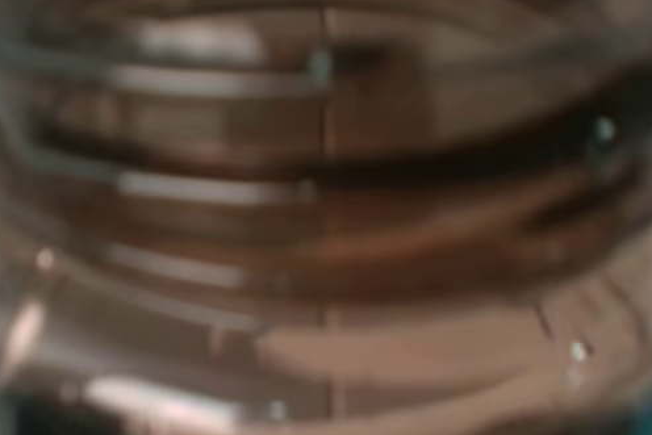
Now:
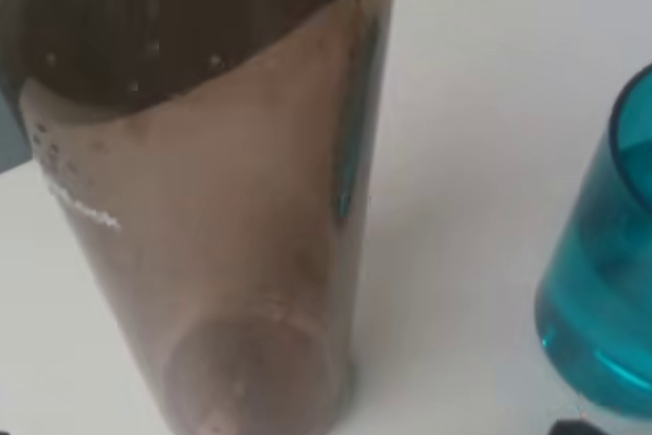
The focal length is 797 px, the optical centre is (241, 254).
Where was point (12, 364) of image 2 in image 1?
out of view
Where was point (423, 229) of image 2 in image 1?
out of view
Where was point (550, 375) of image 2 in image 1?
out of view
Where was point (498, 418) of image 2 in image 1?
out of view
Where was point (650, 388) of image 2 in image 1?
out of view
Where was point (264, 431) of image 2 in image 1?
out of view
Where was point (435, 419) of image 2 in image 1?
out of view
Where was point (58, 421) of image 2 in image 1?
out of view
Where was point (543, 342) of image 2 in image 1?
out of view
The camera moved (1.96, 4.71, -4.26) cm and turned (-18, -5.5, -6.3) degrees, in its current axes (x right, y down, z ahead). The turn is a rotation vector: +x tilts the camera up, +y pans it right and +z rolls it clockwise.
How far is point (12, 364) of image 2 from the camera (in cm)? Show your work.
In image 1: out of view, so can't triangulate
Depth by eye ≈ 27.0 cm
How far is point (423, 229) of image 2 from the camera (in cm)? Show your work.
In image 1: out of view, so can't triangulate
Depth by eye ≈ 29.0 cm
